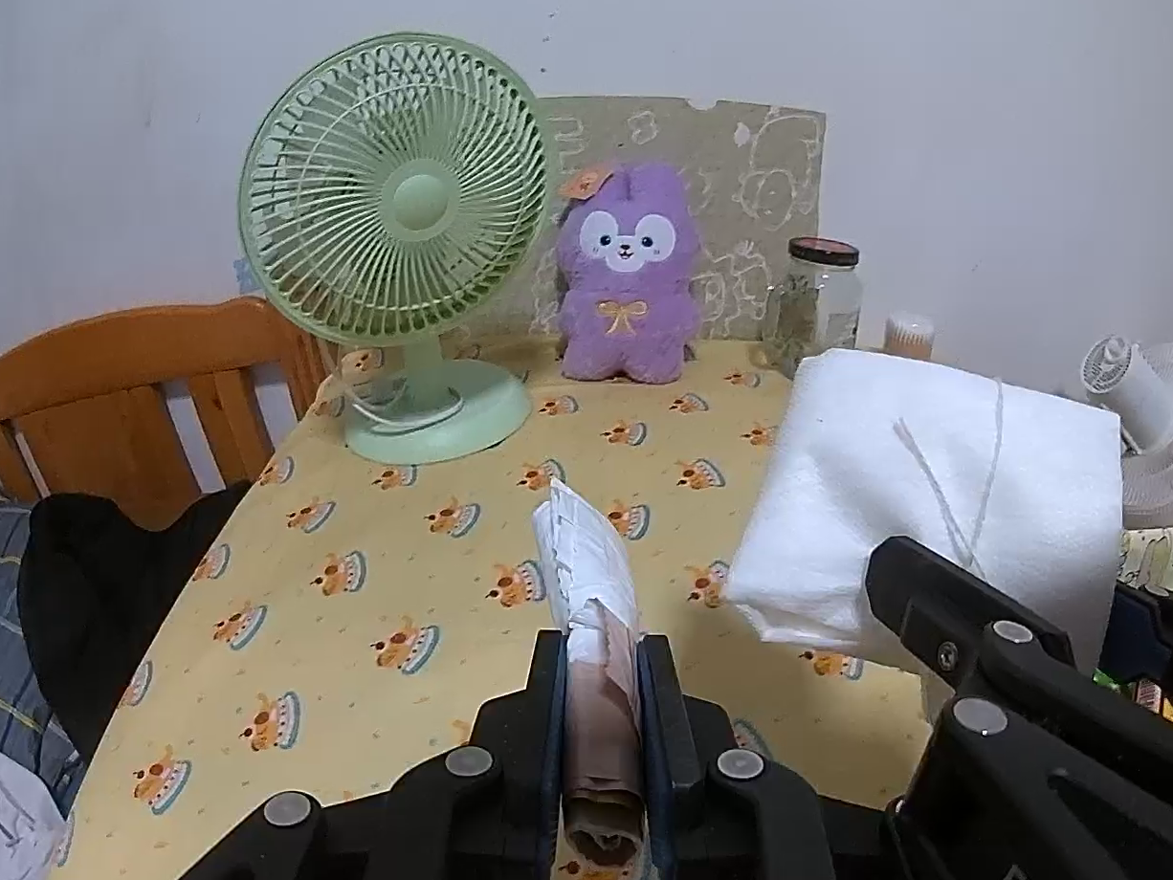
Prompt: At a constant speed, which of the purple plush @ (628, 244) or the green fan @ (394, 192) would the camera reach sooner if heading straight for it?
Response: the green fan

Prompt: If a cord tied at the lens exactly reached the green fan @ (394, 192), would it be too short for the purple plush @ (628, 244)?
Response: yes

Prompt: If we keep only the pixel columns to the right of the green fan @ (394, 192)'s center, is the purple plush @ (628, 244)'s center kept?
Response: yes

